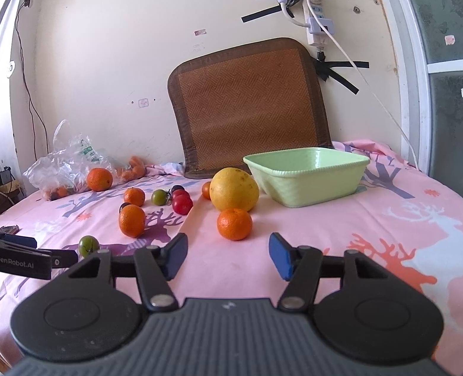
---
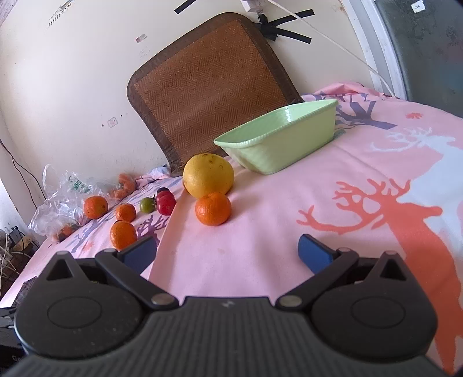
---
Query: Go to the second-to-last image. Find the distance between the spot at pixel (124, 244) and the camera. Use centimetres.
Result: 24.5
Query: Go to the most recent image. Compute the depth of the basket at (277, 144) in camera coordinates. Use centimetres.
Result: 24.8
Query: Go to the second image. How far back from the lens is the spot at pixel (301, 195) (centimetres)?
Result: 20.5
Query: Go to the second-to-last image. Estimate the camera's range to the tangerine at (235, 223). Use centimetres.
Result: 22.7
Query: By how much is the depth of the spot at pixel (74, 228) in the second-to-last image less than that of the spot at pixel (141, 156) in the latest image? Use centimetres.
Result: 32.3
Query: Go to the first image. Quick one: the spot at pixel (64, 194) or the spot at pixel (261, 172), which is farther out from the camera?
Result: spot at pixel (64, 194)
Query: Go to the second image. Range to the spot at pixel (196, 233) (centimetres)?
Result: 22.9
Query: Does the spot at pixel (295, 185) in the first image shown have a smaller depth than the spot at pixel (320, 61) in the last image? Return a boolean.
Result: True
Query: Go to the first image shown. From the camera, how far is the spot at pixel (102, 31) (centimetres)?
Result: 50.8
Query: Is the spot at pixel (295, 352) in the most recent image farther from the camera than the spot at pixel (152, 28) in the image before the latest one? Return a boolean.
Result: False
